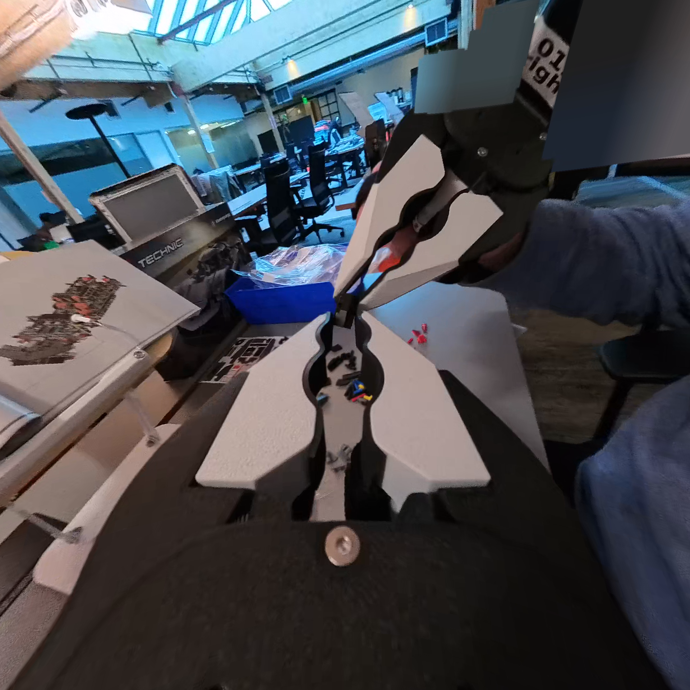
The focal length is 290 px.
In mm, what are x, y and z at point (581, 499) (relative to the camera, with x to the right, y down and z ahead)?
(265, 173, 324)

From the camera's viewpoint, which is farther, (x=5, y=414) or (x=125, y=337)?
(x=125, y=337)

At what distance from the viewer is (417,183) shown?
15.7 cm

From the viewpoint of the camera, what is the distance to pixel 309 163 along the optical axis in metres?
2.99

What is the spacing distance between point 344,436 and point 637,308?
362 mm

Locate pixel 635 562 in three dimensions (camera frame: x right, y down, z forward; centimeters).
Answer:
(24.6, 18.4, 24.5)

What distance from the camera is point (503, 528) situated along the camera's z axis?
55mm

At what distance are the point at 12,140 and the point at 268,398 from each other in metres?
8.02

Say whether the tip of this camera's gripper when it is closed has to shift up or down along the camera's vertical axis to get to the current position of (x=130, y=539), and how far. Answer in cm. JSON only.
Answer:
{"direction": "down", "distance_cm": 5.1}

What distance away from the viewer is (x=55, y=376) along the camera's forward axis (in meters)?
0.31

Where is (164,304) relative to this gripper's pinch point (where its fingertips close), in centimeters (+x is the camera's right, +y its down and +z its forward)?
(-27.8, -4.6, 29.2)

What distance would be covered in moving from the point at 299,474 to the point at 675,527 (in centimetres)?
30.8

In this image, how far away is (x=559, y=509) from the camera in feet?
0.19

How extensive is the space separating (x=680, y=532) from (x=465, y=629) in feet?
0.98

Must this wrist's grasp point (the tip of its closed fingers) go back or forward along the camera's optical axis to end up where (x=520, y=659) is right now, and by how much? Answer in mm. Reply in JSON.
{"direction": "back", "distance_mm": 114}

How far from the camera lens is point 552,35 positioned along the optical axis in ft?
0.44

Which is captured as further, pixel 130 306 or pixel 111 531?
pixel 130 306

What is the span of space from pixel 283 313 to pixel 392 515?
0.49 m

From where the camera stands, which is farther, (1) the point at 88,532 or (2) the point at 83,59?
(2) the point at 83,59

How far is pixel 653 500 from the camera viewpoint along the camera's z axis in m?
0.23

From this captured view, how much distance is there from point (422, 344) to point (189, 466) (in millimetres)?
481

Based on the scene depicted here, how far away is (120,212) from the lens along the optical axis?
788 millimetres

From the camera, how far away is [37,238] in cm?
435.4

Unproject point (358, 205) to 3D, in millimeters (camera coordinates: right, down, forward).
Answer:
(11, -115, 238)

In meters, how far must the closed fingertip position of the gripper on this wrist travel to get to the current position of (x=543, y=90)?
0.16

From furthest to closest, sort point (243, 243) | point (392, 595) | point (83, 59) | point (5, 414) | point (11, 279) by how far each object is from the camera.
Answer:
point (83, 59)
point (243, 243)
point (11, 279)
point (5, 414)
point (392, 595)

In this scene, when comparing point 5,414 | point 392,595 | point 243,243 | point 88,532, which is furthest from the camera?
point 243,243
